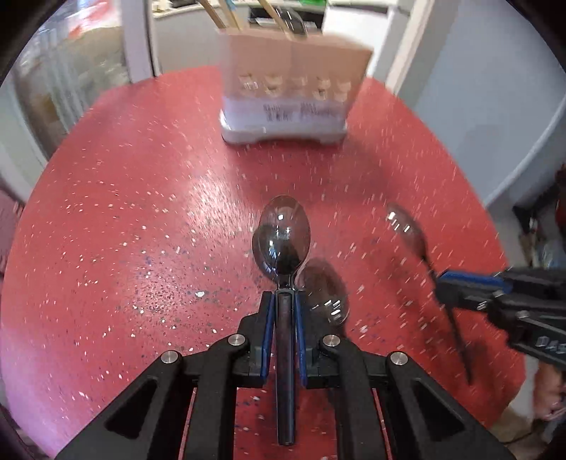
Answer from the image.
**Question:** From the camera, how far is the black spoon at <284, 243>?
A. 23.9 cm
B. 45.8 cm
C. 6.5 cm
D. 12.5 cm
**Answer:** D

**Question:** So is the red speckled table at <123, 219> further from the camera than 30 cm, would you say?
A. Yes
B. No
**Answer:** B

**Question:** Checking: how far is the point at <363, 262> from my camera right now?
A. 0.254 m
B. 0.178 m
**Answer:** B

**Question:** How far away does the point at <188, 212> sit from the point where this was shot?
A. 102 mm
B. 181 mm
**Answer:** B

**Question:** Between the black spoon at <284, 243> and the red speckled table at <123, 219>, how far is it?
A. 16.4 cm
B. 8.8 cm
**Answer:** A

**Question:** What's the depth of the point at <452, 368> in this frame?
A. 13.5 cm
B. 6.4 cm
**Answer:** A

